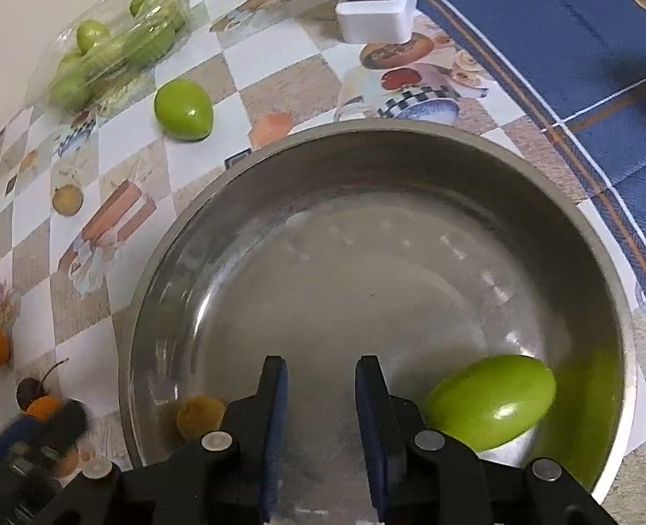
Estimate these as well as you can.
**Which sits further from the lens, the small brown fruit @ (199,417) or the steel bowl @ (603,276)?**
the small brown fruit

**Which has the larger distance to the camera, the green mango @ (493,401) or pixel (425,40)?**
pixel (425,40)

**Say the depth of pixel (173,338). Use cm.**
around 19.5 cm

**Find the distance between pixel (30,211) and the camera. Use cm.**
around 29.9 cm

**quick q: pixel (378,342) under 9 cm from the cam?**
no

